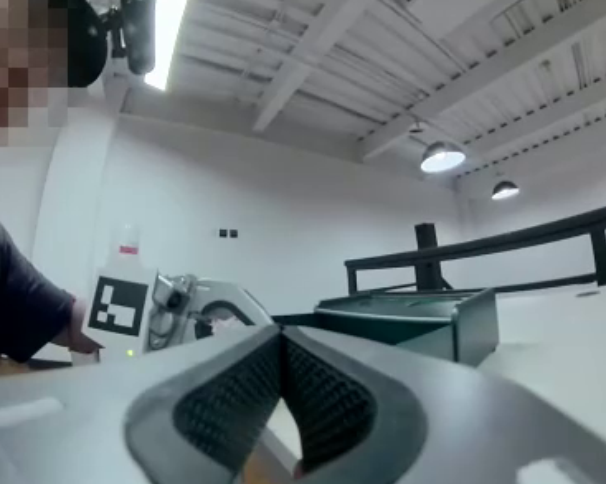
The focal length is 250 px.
(1) Pick the farther one: the box seen at <425, 317> or the spot at pixel <342, 268>. Use a full sentence.
Solution: Looking at the box seen at <425, 317> and the spot at pixel <342, 268>, the one further back is the spot at pixel <342, 268>.
(2) Which one is more distant from the lens: the spot at pixel <304, 374> or the spot at pixel <60, 251>? Use a full sentence.
Solution: Ranking the spot at pixel <304, 374> and the spot at pixel <60, 251> by depth, the farther comes out as the spot at pixel <60, 251>.
(3) Please report the distance between the lens and the spot at pixel <482, 141>. Measure in centimeters. A rough figure will do. Use a full sentence.
Solution: The spot at pixel <482, 141> sits 349 cm from the camera.
